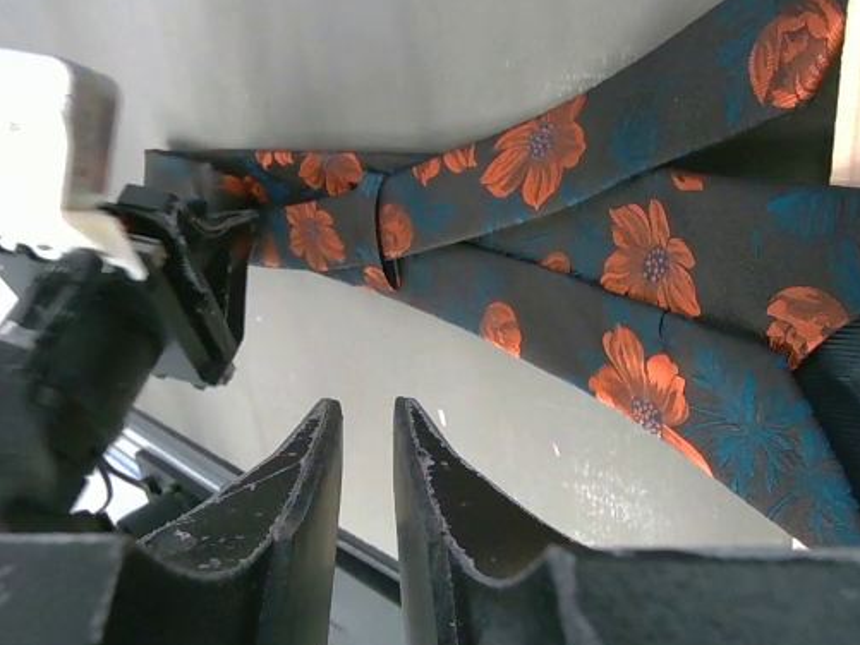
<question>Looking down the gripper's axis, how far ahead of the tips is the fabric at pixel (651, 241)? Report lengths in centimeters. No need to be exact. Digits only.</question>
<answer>5</answer>
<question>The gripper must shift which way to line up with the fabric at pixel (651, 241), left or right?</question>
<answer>right</answer>
